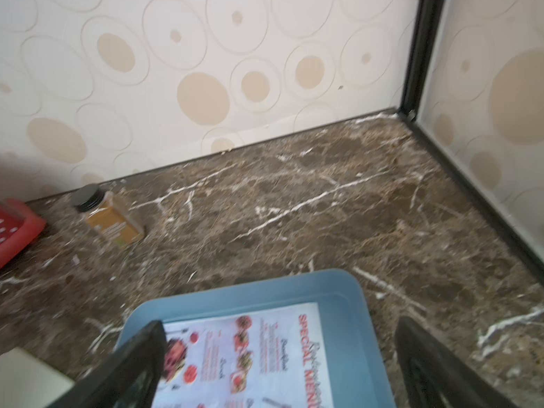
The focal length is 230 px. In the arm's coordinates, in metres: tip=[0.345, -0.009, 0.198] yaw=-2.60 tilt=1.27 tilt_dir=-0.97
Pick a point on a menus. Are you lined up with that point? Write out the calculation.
Menus: at (258, 355)
Going straight down, the gripper lands at: (317, 403)
Gap right in the image ≈ -0.059 m
Gap up in the image ≈ 0.038 m
Image right, in the arm's axes = (cos(yaw), sin(yaw)) = (cos(-2.60), sin(-2.60)) = (-0.857, -0.516)
Image up, in the arm's axes = (-sin(yaw), cos(yaw)) = (0.516, -0.857)
Move = gap right * image right + gap up * image up = -0.059 * (-0.857, -0.516) + 0.038 * (0.516, -0.857) = (0.070, -0.002) m
Target = tip + move = (0.345, -0.009) + (0.070, -0.002) = (0.415, -0.011) m
Distance to move = sqrt(0.070^2 + (-0.002)^2) = 0.070 m
Lined up (within 0.02 m)? 0.070 >= 0.02, so no
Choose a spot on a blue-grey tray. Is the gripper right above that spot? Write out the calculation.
Blue-grey tray: at (345, 290)
Going straight down, the gripper lands at: (317, 403)
Gap right in the image ≈ 0.043 m
Gap up in the image ≈ 0.092 m
Image right, in the arm's axes = (cos(yaw), sin(yaw)) = (cos(-2.60), sin(-2.60)) = (-0.857, -0.516)
Image up, in the arm's axes = (-sin(yaw), cos(yaw)) = (0.516, -0.857)
Move = gap right * image right + gap up * image up = 0.043 * (-0.857, -0.516) + 0.092 * (0.516, -0.857) = (0.011, -0.101) m
Target = tip + move = (0.345, -0.009) + (0.011, -0.101) = (0.356, -0.110) m
Distance to move = sqrt(0.011^2 + (-0.101)^2) = 0.102 m
Lined up (within 0.02 m)? 0.102 >= 0.02, so no
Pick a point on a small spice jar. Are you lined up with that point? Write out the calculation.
Small spice jar: at (109, 218)
Going straight down, the gripper lands at: (317, 403)
Gap right in the image ≈ -0.283 m
Gap up in the image ≈ 0.196 m
Image right, in the arm's axes = (cos(yaw), sin(yaw)) = (cos(-2.60), sin(-2.60)) = (-0.857, -0.516)
Image up, in the arm's axes = (-sin(yaw), cos(yaw)) = (0.516, -0.857)
Move = gap right * image right + gap up * image up = -0.283 * (-0.857, -0.516) + 0.196 * (0.516, -0.857) = (0.344, -0.022) m
Target = tip + move = (0.345, -0.009) + (0.344, -0.022) = (0.689, -0.031) m
Distance to move = sqrt(0.344^2 + (-0.022)^2) = 0.345 m
Lined up (within 0.02 m)? 0.345 >= 0.02, so no
